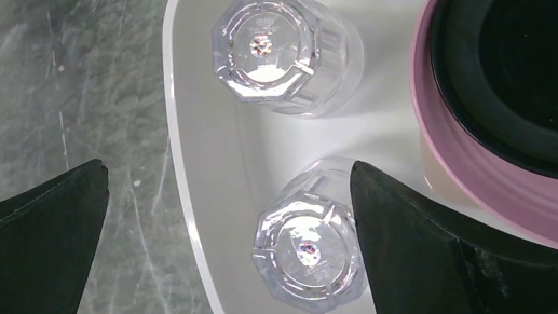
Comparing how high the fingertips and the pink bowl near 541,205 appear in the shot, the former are higher.
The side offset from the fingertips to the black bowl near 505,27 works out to 6.0in to the right.
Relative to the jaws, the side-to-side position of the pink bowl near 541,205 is 6.7in to the right.
